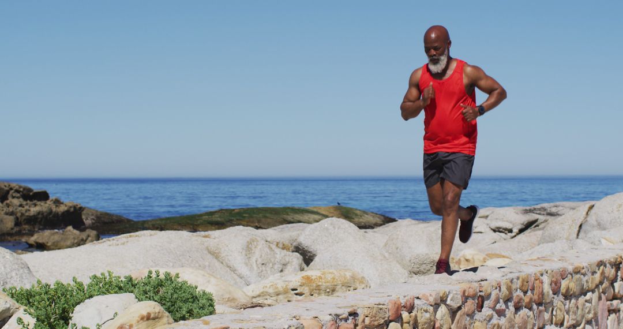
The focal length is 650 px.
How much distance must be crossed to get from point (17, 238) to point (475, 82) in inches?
992

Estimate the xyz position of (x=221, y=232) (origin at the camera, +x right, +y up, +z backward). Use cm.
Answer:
(-189, -142, -1358)

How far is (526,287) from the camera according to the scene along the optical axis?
6.68 meters

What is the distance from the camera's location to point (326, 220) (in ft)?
40.7

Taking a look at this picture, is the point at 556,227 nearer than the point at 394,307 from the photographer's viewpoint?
No

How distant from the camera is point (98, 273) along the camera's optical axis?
10.7 metres

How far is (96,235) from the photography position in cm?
2227

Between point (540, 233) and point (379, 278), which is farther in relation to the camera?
point (540, 233)

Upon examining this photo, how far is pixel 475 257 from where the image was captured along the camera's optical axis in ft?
35.3

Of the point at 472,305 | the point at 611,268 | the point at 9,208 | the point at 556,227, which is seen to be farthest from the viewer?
the point at 9,208

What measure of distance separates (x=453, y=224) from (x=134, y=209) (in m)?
55.3

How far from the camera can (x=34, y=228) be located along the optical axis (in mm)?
30516

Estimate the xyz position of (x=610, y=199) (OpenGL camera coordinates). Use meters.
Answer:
(6.29, -0.73, -13.62)

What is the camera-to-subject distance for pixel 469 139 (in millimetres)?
6418

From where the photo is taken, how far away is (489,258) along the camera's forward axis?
438 inches

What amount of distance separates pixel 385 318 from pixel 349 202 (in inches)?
2603

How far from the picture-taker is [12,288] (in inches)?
263

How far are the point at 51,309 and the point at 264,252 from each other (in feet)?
22.1

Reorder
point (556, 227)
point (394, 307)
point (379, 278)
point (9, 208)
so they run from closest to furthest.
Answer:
point (394, 307) < point (379, 278) < point (556, 227) < point (9, 208)

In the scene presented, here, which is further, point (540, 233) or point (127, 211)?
point (127, 211)

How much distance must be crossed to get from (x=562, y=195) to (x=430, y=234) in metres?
73.7

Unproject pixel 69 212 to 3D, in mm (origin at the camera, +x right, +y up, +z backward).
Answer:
(-11912, -2343, -31906)

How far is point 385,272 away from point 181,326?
675 cm
